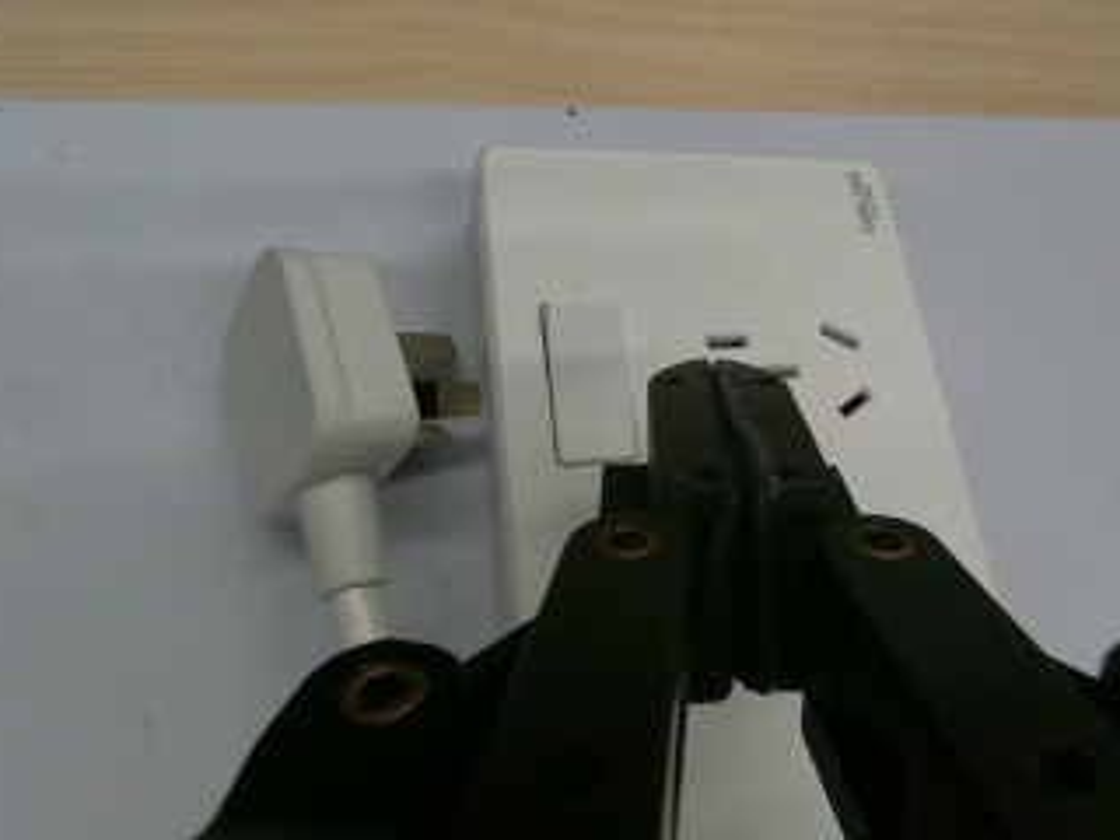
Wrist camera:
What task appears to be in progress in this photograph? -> Apparently plugging into an electrical socket
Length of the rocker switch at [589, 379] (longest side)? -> Estimated 0.029 metres.
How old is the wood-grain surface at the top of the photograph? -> Its age cannot be determined from the photograph.
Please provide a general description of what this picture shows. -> A black gripper is positioned over a white socket panel with a switch, beside a white three-pin plug on a pale surface with a wood-grain area behind it.
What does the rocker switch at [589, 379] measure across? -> 0.015 metres, roughly.
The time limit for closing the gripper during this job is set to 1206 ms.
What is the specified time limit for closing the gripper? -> 1206 ms
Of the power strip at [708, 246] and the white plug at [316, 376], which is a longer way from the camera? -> The power strip is more distant.
